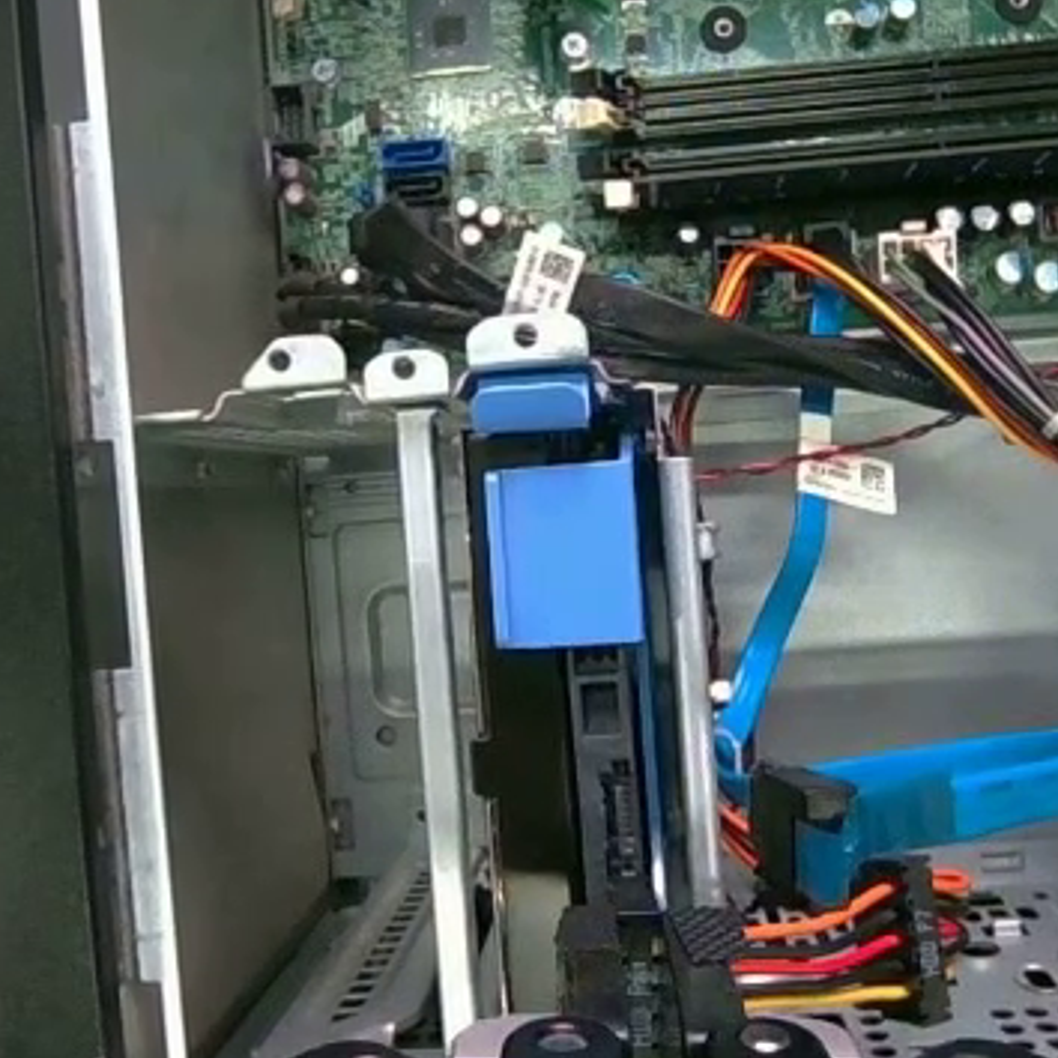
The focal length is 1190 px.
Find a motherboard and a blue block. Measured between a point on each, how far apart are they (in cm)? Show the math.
Motherboard: at (670, 16), depth: about 30.7 cm
Blue block: at (563, 524), depth: about 17.0 cm
Offset in the image plane: about 13.3 cm
Depth offset = 30.7 - 17.0 = 13.7 cm
Straight-line distance = sqrt(offset in the image plane^2 + depth offset^2) = sqrt(13.3^2 + 13.7^2) = 19.1 cm
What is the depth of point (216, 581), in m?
0.253
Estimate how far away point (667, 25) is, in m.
0.308
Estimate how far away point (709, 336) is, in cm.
24.3
